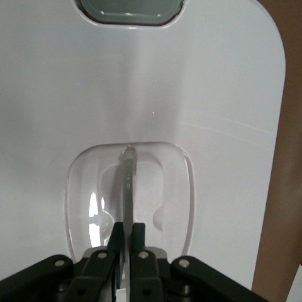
Depth estimate for the spot at pixel <47, 87>, please. Round it. Spell it out.
Answer: Seventeen centimetres
Depth estimate for the spot at pixel <277, 108>, please. Round it. Spell it out.
Answer: Eighteen centimetres
Depth estimate for the thin grey handle @ <128, 189>, please. Round it. Spell it out.
Answer: Fifteen centimetres
Depth estimate for the spot at pixel <233, 235>, please. Round it. Spell it out.
Answer: Twenty-one centimetres
